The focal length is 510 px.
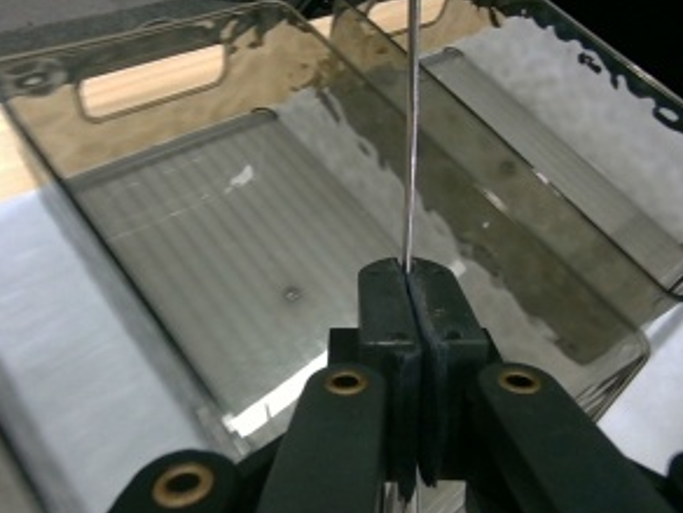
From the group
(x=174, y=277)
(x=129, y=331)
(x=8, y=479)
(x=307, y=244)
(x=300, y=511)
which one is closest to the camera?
(x=300, y=511)

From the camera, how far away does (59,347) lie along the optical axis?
0.23 meters

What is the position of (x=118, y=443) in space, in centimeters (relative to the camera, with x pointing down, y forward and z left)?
(7.9, 21.4, 9.3)

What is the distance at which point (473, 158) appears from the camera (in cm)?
27.3

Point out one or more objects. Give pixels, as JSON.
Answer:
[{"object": "thin metal utensil", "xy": [410, 130]}]

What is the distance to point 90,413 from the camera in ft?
0.72

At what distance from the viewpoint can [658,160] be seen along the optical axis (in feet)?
1.12

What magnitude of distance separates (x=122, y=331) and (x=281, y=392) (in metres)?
0.08

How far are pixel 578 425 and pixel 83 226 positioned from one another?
0.577 feet

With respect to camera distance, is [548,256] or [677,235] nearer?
[548,256]

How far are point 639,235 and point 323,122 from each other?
23.2 centimetres

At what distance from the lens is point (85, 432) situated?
214mm

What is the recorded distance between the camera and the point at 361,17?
29.9 centimetres

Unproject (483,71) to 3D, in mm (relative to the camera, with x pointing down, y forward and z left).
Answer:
(-155, 424, -119)

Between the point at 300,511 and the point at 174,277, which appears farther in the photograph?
the point at 174,277

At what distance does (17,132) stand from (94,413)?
4.70 inches

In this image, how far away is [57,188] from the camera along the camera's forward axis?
0.626 feet

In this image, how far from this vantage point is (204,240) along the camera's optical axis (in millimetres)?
278
